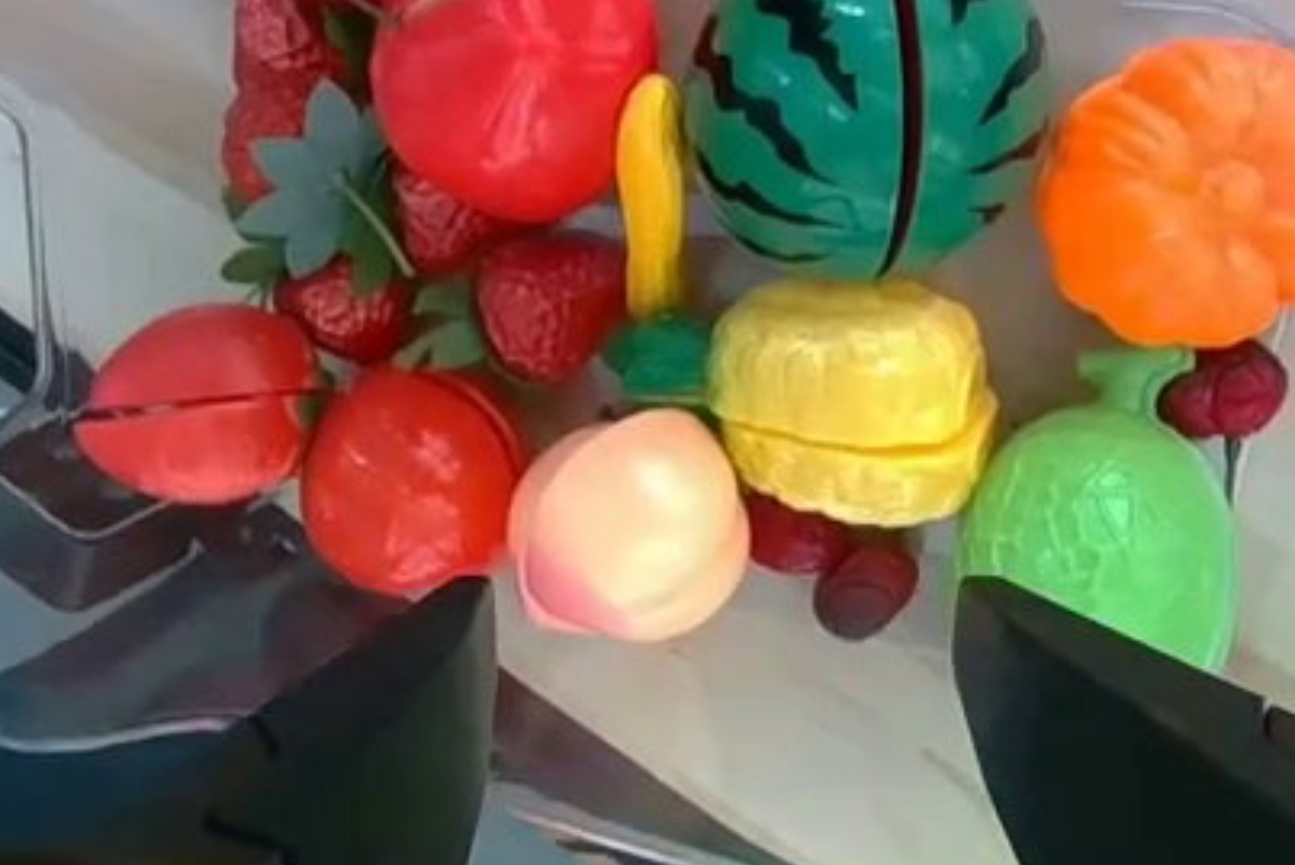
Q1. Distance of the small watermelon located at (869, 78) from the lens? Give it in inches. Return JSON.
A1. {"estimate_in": 6.3}

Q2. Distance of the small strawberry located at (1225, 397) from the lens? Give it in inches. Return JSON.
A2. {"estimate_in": 7.5}

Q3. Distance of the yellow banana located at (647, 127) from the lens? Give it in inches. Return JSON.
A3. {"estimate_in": 7.4}

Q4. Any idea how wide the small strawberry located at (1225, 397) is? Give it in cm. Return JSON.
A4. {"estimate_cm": 2.0}

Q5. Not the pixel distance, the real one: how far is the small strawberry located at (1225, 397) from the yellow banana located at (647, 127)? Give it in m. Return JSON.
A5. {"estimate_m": 0.116}

